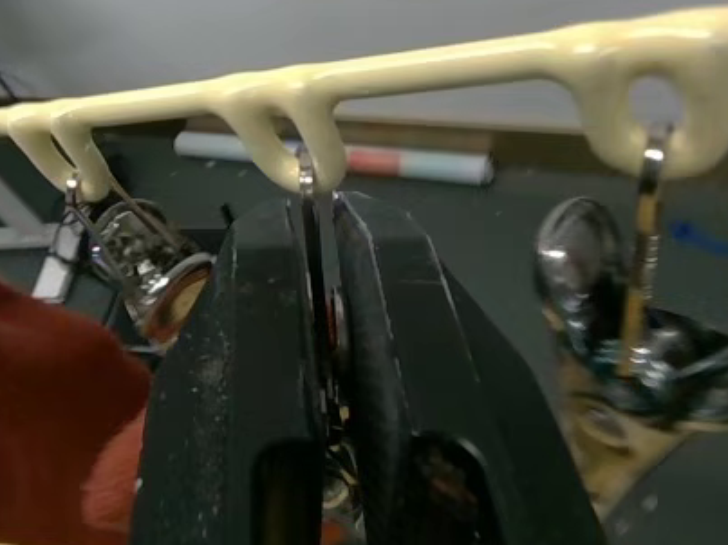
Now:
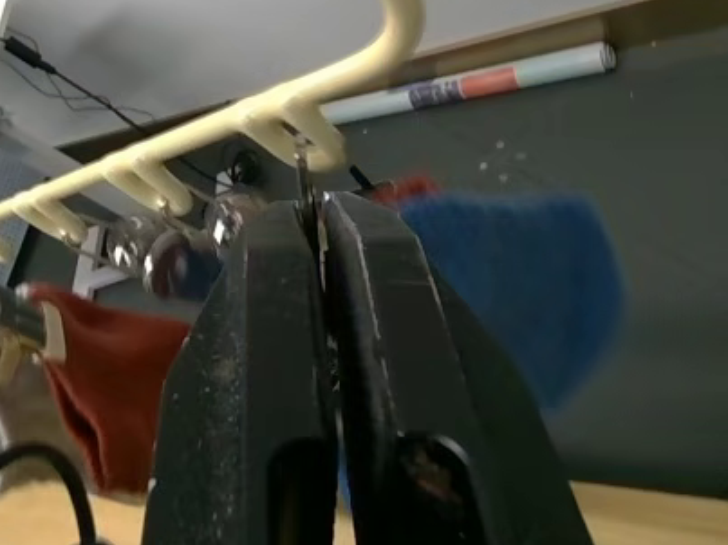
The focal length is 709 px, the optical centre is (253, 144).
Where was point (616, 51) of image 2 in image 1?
[496, 169]
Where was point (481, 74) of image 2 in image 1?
[369, 152]
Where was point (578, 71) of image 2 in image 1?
[457, 177]
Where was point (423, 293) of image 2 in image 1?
on the gripper
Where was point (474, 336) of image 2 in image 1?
on the gripper
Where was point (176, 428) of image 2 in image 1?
on the gripper
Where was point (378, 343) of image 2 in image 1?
on the gripper
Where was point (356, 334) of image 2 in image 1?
on the gripper
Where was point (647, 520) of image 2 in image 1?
out of view
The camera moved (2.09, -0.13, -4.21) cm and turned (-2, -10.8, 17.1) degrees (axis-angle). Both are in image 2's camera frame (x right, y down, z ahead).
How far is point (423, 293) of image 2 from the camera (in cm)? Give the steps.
Same point in image 1: it moves with the camera, so can't triangulate
Estimated depth ~ 7.2 cm
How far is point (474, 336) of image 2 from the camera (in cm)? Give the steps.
Same point in image 1: it moves with the camera, so can't triangulate
Estimated depth ~ 6.9 cm
